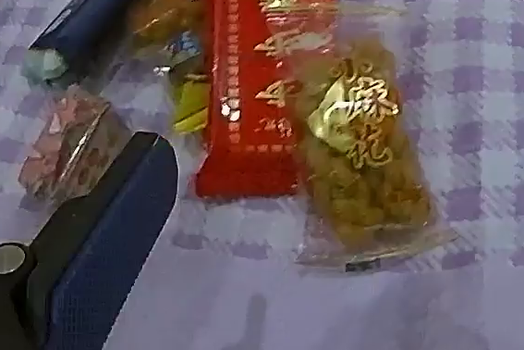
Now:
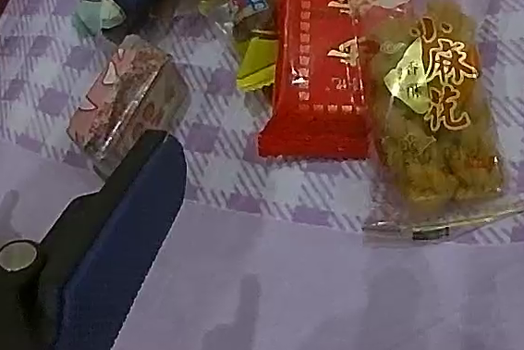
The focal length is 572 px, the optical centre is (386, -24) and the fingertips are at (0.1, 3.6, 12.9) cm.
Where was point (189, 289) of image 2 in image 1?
[140, 321]
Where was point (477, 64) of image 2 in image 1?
[399, 100]
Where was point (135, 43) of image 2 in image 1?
[76, 93]
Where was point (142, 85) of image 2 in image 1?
[84, 133]
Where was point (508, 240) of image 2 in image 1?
[439, 268]
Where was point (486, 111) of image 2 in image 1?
[409, 145]
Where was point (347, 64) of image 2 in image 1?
[274, 105]
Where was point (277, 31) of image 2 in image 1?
[209, 76]
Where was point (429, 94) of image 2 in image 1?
[351, 132]
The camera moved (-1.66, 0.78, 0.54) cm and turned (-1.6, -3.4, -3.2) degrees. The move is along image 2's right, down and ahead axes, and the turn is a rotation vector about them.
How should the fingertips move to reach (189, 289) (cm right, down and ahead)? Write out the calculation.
Same point in image 1: (140, 321)
Lens distortion: too large to triangulate
Estimated depth ≈ 15.7 cm
Right of the camera ≈ -6.4 cm
Down from the camera ≈ 10.1 cm
Offset = (right, down, depth) - fingertips = (-6.4, 10.1, 15.7) - (0.1, 3.6, 12.9) = (-6.5, 6.5, 2.8) cm
Between the fingers? no
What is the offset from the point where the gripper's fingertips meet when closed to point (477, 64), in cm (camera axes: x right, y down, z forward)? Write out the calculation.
Same point in image 1: (399, 100)
Lens distortion: small
With the camera's turn undone = (399, 100) rotated by (1.6, 3.4, 3.2) degrees = (426, 85)
Shift in x = 426 - 477 = -51 px
Pixels from centre = 426 - 386 = 40 px
Depth = (focal length * move right - pixels from centre * move ahead) / shift = (572 * (-1.66) - 40 * 0.54) / (-51) = (-949.52 - 21.6) / (-51) = -971.12 / (-51) = 19.0 cm
Right of the camera = (x - centre x) * depth / focal length = (477 - 386) * 19.0 / 572 = 3.0 cm
Down from the camera = (y - centre y) * depth / focal length = (64 - (-24)) * 19.0 / 572 = 2.9 cm
Offset = (right, down, depth) - fingertips = (3.0, 2.9, 19.0) - (0.1, 3.6, 12.9) = (2.9, -0.7, 6.1) cm
Between the fingers? no
